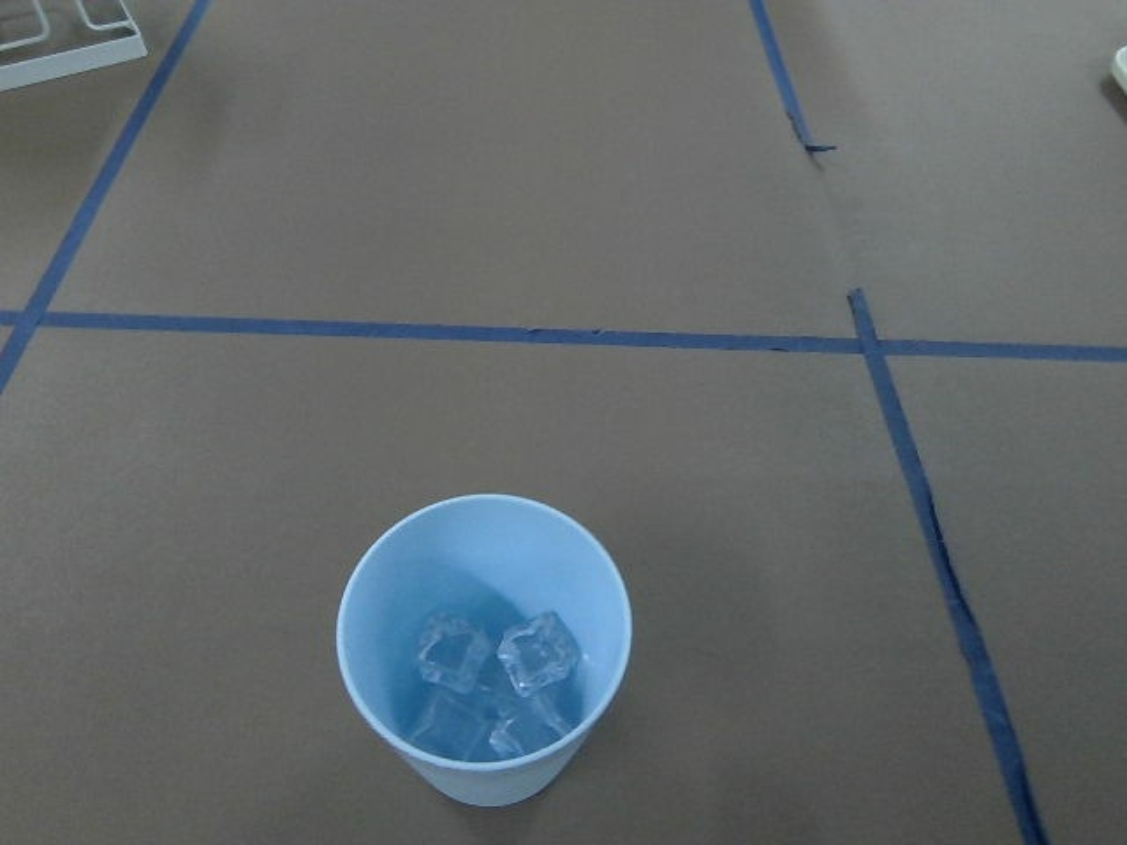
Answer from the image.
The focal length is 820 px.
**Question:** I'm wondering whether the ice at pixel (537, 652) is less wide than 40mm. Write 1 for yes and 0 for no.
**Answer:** 1

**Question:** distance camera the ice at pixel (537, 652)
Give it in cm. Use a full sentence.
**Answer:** The ice at pixel (537, 652) is at a depth of 26.1cm.

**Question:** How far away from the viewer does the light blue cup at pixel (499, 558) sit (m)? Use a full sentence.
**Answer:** The light blue cup at pixel (499, 558) lies at roughly 0.256m from the camera.

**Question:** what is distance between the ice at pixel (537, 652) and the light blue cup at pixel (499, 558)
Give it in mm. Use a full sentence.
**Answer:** Measured point to point, the ice at pixel (537, 652) and the light blue cup at pixel (499, 558) are 33mm apart.

